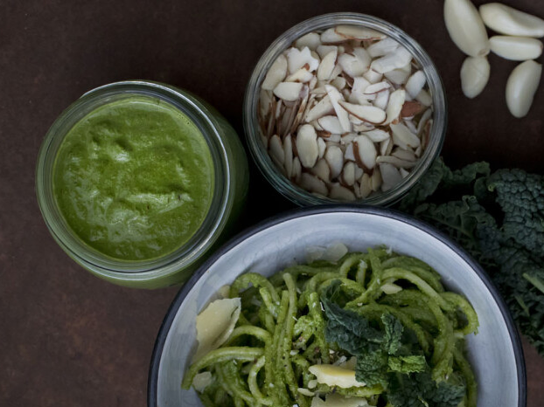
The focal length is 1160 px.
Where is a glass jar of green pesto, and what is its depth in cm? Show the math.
Position in the image: (141, 182)
Endpoints: (38, 196), (247, 167)
Apparent size = sqrt((247 - 38)^2 + (196 - 167)^2) = 211 px
Physical size ≈ 9.2 cm
Depth = focal length * physical size / apparent size = 1160 * 9.2 / 211 = 50.6 cm
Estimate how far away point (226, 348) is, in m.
0.512
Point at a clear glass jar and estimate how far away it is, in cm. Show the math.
Position in the image: (219, 199)
Endpoints: (50, 232), (242, 147)
Apparent size = sqrt((242 - 50)^2 + (232 - 147)^2) = 210 px
Physical size ≈ 9.1 cm
Depth = focal length * physical size / apparent size = 1160 * 9.1 / 210 = 50.3 cm
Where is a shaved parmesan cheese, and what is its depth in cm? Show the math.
Position in the image: (216, 324)
Endpoints: (193, 362), (237, 297)
Apparent size = sqrt((237 - 193)^2 + (362 - 297)^2) = 78 px
Physical size ≈ 3.5 cm
Depth = focal length * physical size / apparent size = 1160 * 3.5 / 78 = 52.1 cm
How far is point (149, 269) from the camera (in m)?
0.495
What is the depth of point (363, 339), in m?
0.485
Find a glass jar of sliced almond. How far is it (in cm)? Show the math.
Position in the image: (344, 111)
Endpoints: (244, 125), (443, 99)
Apparent size = sqrt((443 - 244)^2 + (125 - 99)^2) = 201 px
Physical size ≈ 9.6 cm
Depth = focal length * physical size / apparent size = 1160 * 9.6 / 201 = 55.4 cm
